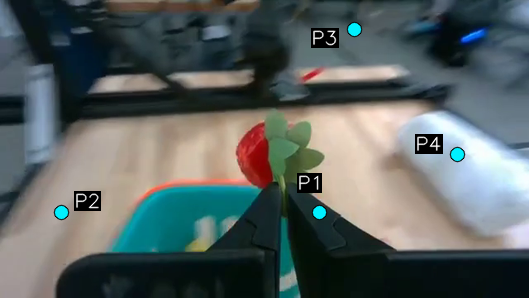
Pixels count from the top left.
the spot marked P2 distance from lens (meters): 0.339
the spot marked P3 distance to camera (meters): 3.969
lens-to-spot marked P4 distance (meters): 0.362
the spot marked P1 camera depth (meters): 0.078
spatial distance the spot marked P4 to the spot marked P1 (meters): 0.377
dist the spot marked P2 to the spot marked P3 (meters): 4.375
